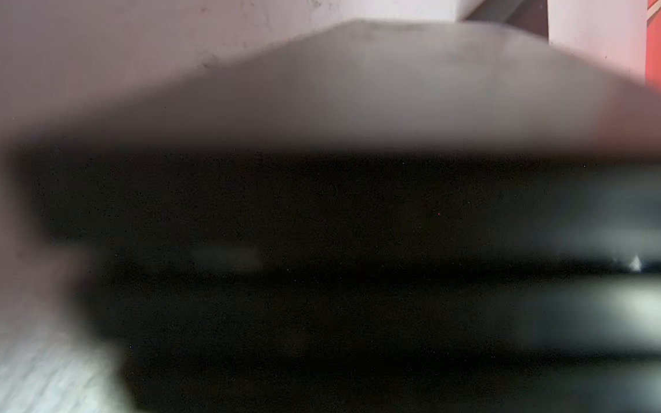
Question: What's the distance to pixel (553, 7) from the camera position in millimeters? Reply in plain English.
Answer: It's about 237 millimetres away.

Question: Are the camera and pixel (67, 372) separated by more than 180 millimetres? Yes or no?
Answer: No

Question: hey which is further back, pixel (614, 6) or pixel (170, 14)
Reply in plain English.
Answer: Pixel (614, 6), by depth.

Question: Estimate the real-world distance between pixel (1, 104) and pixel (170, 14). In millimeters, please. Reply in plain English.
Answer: I get 37 millimetres.

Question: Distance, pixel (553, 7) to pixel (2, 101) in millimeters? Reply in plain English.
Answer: About 279 millimetres apart.

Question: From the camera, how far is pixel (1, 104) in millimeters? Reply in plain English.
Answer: Around 91 millimetres.

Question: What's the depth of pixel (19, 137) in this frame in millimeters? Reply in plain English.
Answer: Around 94 millimetres.

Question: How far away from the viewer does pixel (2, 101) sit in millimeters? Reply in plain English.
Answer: Close to 91 millimetres.

